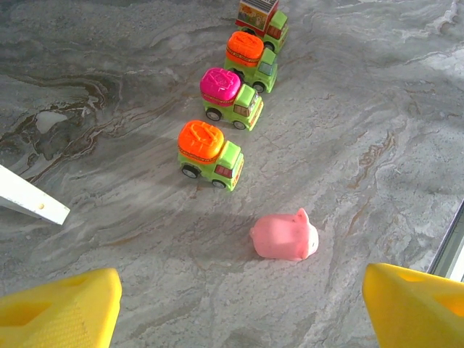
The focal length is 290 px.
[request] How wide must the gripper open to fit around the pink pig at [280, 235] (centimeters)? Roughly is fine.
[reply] 3 centimeters
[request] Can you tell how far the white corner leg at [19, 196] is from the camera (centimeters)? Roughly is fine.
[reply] 14 centimeters
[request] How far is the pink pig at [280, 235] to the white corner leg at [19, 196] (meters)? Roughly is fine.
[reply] 0.15 meters
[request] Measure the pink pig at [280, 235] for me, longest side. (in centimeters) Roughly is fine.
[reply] 4 centimeters
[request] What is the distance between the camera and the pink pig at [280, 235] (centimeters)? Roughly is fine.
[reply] 18 centimeters
